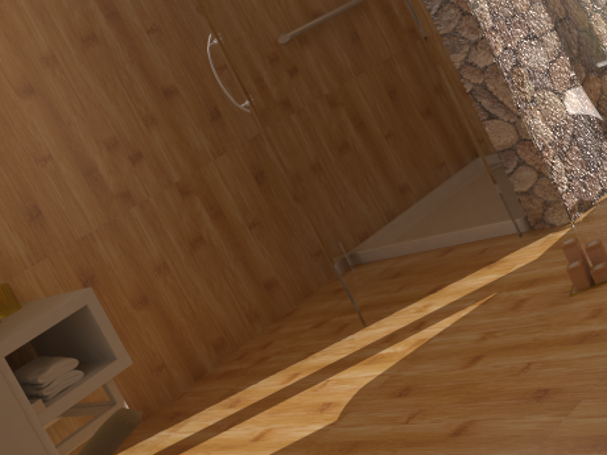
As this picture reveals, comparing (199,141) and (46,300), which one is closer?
(46,300)

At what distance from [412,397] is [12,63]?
1.89m

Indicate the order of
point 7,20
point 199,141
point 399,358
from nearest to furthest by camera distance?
point 399,358 → point 7,20 → point 199,141

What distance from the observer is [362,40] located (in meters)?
5.05

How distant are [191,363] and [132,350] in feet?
0.79

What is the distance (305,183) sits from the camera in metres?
4.37

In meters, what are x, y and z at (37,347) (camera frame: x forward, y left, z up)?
(3.97, 0.86, -0.39)

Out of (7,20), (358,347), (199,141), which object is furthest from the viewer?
(199,141)

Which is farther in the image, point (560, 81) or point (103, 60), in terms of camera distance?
point (103, 60)

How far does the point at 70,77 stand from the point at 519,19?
1590mm

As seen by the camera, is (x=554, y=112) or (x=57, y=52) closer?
(x=554, y=112)

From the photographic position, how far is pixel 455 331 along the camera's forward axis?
11.3 feet

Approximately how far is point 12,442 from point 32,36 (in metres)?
1.47

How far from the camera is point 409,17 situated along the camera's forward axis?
206 inches

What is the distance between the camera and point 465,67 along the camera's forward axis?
380cm

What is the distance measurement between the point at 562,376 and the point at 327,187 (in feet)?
7.16

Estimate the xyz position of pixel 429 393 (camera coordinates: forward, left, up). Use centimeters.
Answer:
(309, -33, -43)

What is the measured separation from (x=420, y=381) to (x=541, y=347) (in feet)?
1.24

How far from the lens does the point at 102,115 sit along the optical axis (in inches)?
168

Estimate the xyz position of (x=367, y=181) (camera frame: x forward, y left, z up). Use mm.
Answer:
(4950, -271, 195)

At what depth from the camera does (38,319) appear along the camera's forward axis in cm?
349

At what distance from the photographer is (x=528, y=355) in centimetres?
299

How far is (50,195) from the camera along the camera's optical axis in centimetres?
410
